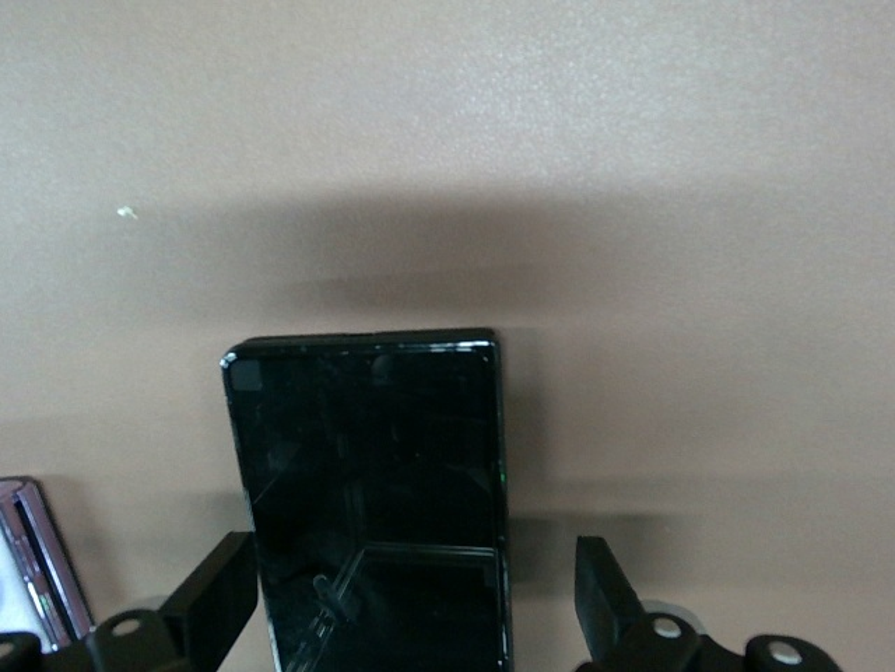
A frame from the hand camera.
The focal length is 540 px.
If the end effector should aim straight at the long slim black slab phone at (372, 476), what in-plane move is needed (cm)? The in-plane displacement between the gripper axis and the long slim black slab phone at (372, 476) amounts to 1.0 cm left and 3.1 cm up.
